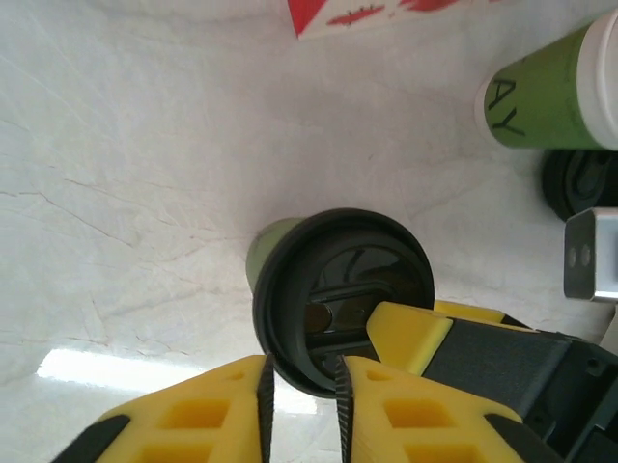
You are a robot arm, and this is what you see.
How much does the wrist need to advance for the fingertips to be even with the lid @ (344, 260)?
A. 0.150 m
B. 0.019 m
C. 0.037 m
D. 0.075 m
D
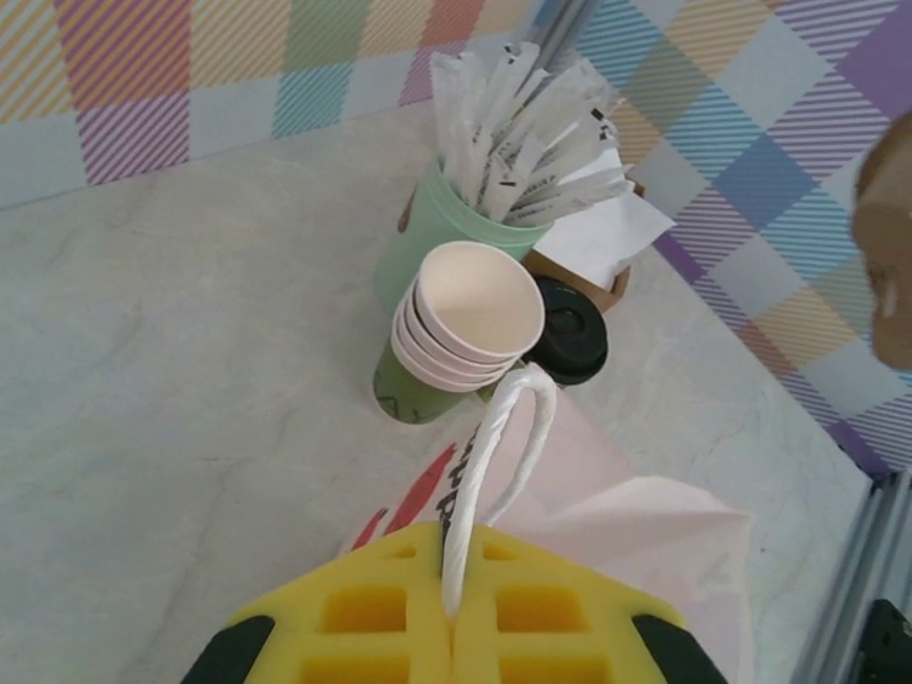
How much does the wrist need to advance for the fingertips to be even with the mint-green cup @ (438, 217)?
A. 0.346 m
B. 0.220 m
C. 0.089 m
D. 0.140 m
A
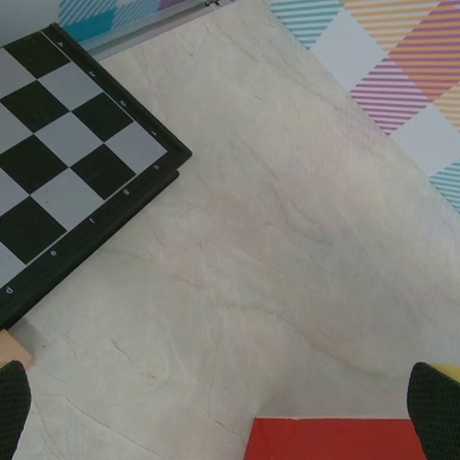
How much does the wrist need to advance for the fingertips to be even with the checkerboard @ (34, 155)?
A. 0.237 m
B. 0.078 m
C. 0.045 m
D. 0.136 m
A
